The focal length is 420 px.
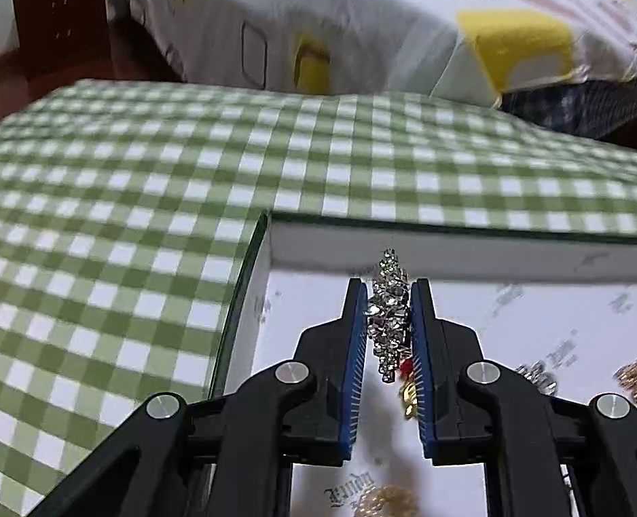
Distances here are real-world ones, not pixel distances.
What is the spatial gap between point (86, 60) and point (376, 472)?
202.9 centimetres

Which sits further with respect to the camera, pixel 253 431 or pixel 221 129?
pixel 221 129

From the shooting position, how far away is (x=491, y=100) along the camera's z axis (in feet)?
1.203

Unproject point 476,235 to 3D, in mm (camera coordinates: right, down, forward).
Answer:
(75, -10, 190)

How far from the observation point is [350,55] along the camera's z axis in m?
0.454

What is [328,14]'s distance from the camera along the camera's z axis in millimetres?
457

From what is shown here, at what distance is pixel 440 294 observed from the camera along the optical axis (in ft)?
0.665

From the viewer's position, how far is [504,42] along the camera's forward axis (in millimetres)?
354

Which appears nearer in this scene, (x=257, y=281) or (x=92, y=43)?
(x=257, y=281)

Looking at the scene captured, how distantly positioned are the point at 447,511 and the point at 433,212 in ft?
0.565

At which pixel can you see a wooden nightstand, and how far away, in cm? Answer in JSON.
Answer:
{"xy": [56, 17], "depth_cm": 133.7}

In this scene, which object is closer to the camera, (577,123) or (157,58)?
(577,123)

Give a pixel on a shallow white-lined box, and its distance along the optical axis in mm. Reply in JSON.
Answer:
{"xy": [457, 246], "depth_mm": 194}

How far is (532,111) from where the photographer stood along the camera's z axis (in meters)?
0.451

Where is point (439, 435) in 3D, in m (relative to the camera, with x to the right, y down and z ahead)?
(0.020, 0.033, 0.069)

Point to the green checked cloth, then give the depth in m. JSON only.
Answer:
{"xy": [49, 261], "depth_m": 0.207}

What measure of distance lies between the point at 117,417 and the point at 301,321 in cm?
9.6

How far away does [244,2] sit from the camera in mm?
609

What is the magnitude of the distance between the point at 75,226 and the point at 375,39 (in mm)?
358

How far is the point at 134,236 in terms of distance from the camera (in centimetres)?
22.4
